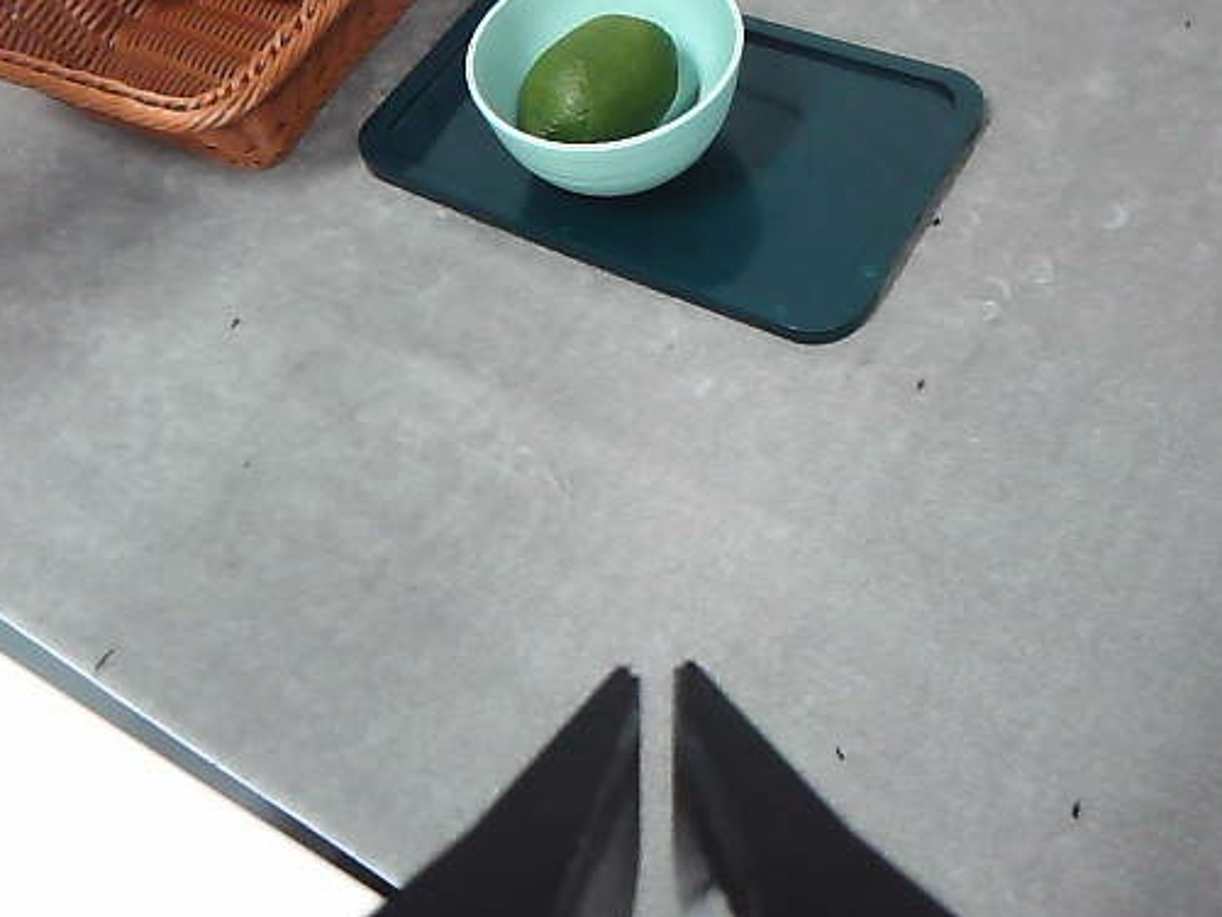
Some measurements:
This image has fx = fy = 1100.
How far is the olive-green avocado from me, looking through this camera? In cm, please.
46.3
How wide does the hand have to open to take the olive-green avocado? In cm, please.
6.5
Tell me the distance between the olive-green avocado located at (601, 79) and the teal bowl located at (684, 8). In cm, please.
6.5
